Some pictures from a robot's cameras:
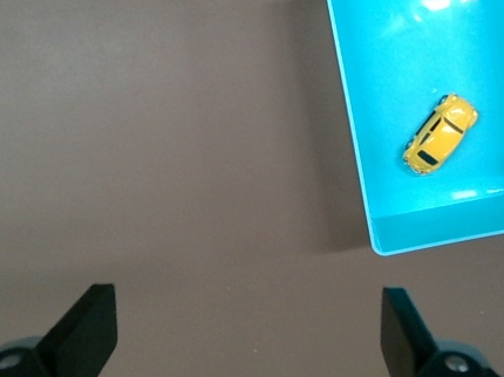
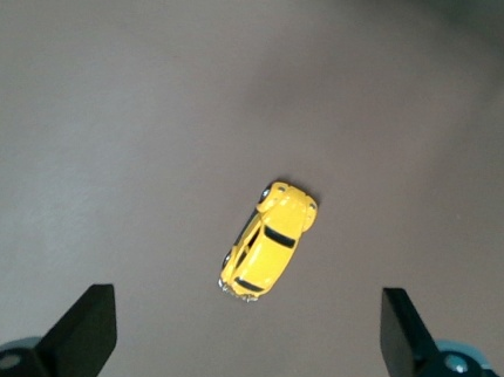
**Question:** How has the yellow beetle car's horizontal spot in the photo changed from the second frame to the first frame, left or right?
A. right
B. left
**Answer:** A. right

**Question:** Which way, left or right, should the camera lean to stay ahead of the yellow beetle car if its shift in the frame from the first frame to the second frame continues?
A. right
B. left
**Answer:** B. left

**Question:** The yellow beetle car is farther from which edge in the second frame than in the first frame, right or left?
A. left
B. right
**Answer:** B. right

